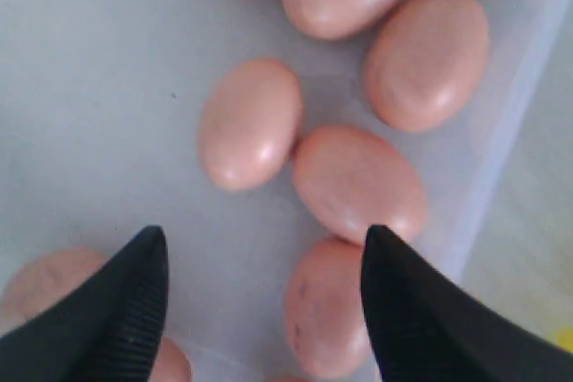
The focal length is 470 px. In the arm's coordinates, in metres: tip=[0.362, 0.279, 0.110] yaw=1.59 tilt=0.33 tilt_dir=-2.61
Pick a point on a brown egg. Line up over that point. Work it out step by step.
Brown egg: pixel (426, 63)
Where the gripper would land: (292, 197)
Error right in the image ≈ 0.049 m
Error up in the image ≈ 0.055 m
Image right, in the arm's axes = (cos(yaw), sin(yaw)) = (cos(1.59), sin(1.59)) = (-0.019, 1.000)
Image up, in the arm's axes = (-sin(yaw), cos(yaw)) = (-1.000, -0.019)
Move = error right * image right + error up * image up = 0.049 * (-0.019, 1.000) + 0.055 * (-1.000, -0.019) = (-0.056, 0.048) m
New position = tip + move = (0.362, 0.279) + (-0.056, 0.048) = (0.306, 0.327) m
Length of the move = sqrt((-0.056)^2 + 0.048^2) = 0.074 m
Lined up before moving (within 0.02 m)? 0.074 >= 0.02, so no
